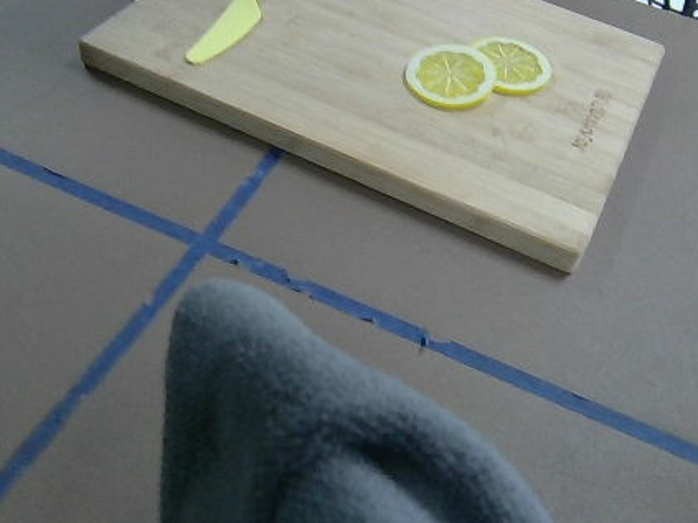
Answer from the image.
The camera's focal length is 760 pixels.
### camera to the surface at (345, 15) distance pls
52.3 cm

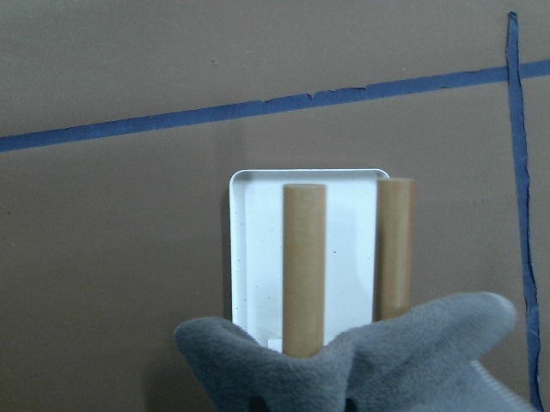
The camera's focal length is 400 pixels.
### camera to the surface at (431, 169) distance pls
27.1 cm

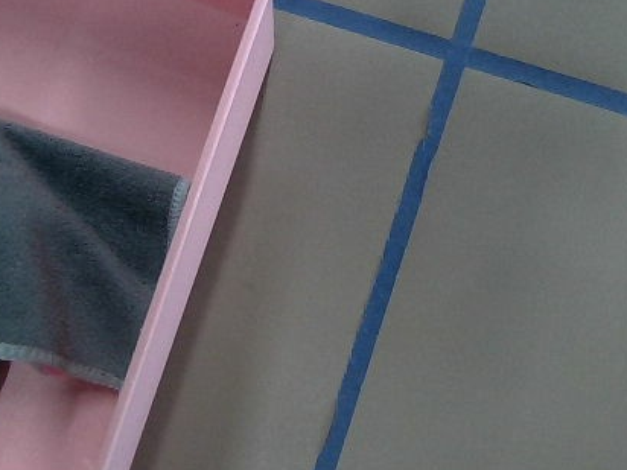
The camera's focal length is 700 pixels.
### camera to the surface at (162, 57) distance pls
34.3 cm

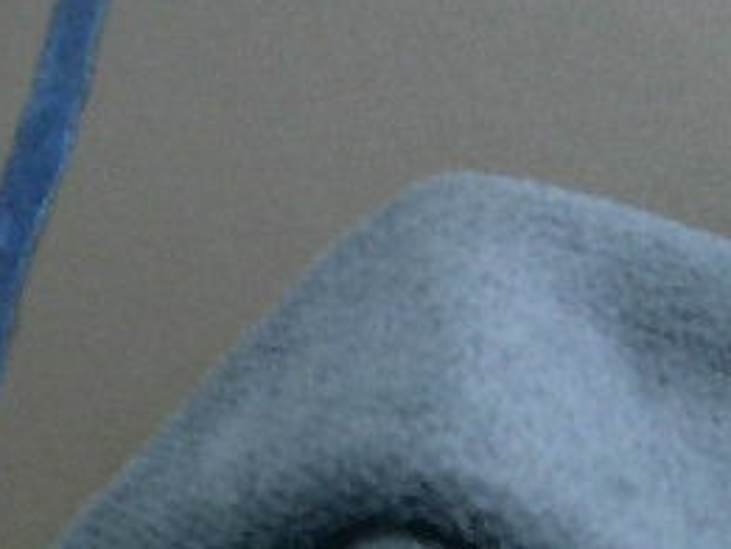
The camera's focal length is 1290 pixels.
### camera to the surface at (317, 166) distance pls
20.7 cm

